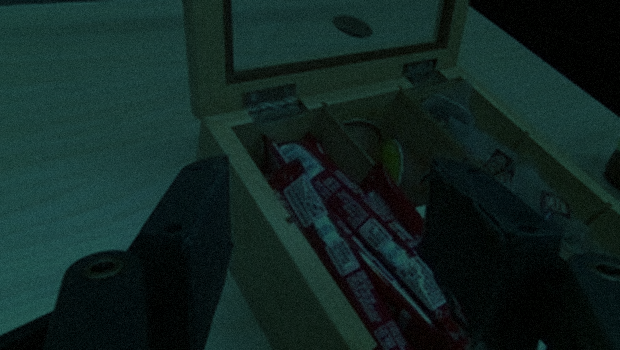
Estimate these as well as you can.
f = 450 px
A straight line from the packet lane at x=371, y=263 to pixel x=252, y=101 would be 11.8 cm long.
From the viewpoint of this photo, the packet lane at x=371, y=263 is 21.3 cm away.
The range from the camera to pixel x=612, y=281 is 6.6 cm.
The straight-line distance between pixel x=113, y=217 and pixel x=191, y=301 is 22.2 cm.
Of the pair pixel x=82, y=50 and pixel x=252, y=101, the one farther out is pixel x=82, y=50.
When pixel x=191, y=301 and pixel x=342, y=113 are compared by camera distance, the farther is pixel x=342, y=113.
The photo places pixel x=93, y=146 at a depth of 30.4 cm.
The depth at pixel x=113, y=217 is 27.1 cm.
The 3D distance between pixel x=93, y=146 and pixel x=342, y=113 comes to 17.5 cm.
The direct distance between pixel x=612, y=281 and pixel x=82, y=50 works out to 40.4 cm.
